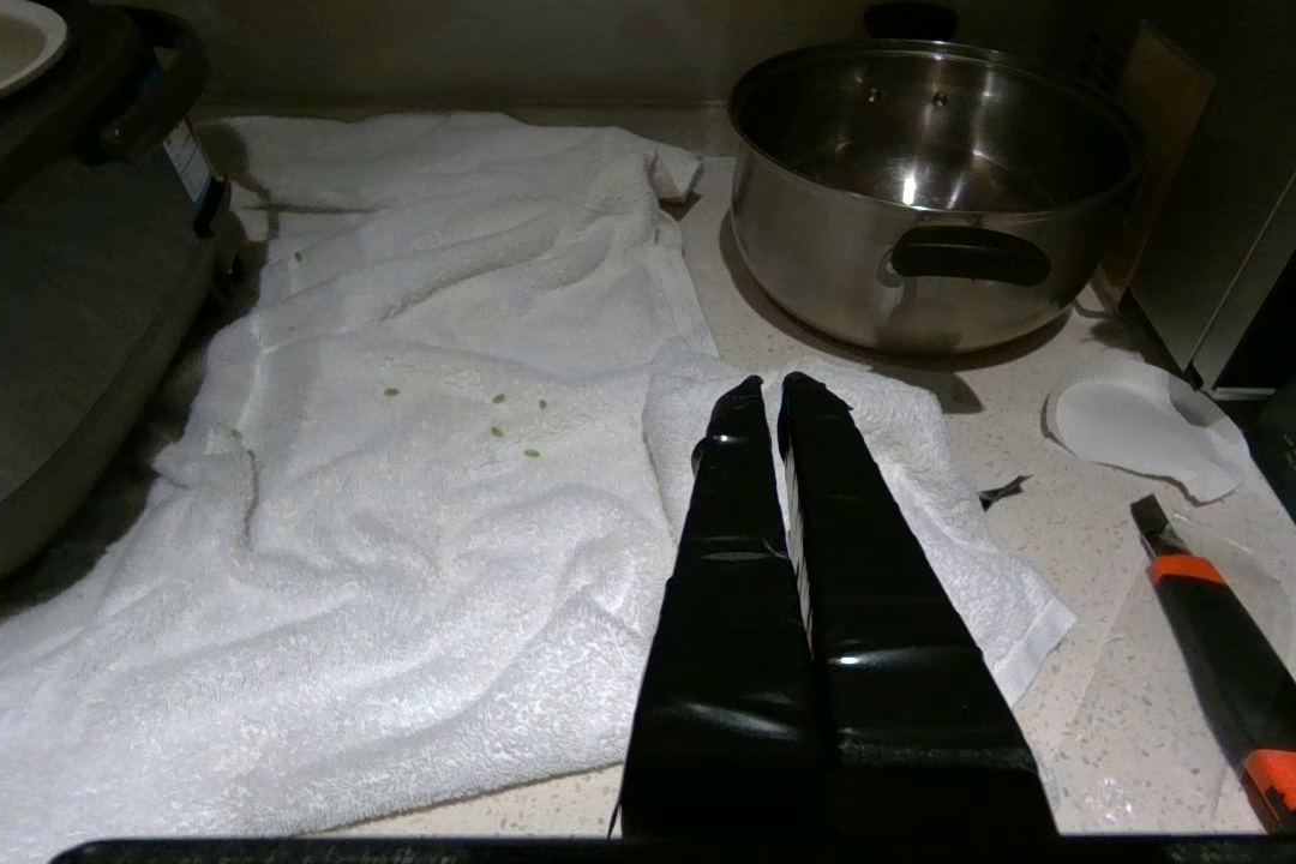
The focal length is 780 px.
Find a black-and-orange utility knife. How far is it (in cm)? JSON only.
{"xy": [1249, 684], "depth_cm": 31.3}
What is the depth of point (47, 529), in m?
0.335
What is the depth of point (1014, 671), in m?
0.319
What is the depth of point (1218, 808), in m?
0.293
